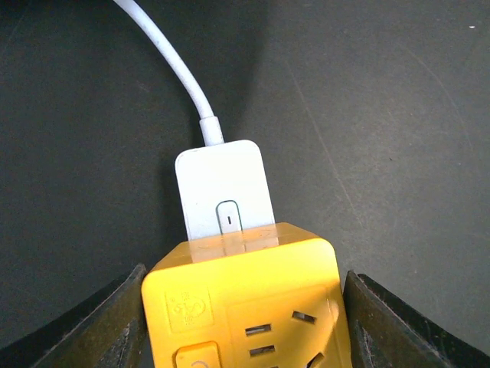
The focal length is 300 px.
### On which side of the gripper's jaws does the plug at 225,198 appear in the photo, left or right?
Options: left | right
left

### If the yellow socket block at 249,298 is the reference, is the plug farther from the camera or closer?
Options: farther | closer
farther

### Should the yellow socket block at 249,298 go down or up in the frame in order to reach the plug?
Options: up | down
up

